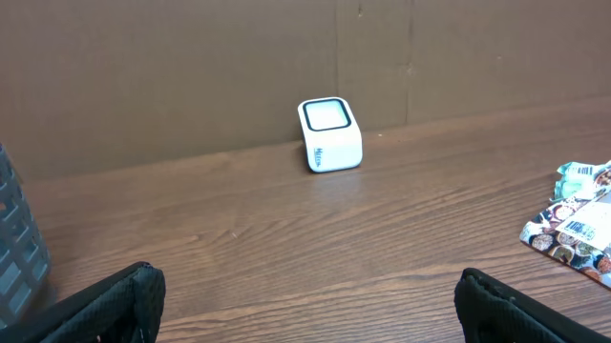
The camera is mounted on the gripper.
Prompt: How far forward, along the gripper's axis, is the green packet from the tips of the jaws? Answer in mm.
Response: 269

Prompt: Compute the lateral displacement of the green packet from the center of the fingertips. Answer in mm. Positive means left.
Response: -344

